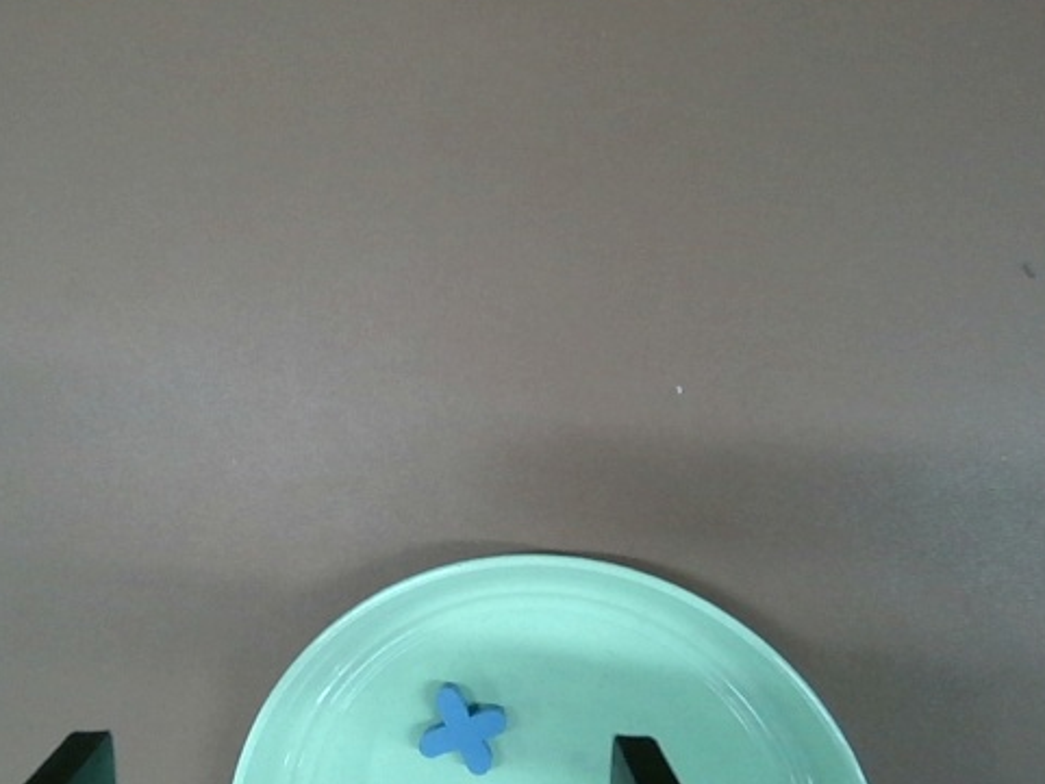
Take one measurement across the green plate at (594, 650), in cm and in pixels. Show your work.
Physical size ~ 18.7 cm
Opposite edges: (240, 765), (857, 765)
Size in the image = 857 - 240 = 617 px
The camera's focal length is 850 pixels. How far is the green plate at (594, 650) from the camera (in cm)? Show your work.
Depth = focal length * physical size / size in the image = 850 * 18.7 / 617 = 25.8 cm
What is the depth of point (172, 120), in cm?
30.3
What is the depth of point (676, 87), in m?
0.275
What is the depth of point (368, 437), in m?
0.292
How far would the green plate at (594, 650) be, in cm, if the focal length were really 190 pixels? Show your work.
Depth = focal length * physical size / size in the image = 190 * 18.7 / 617 = 5.8 cm
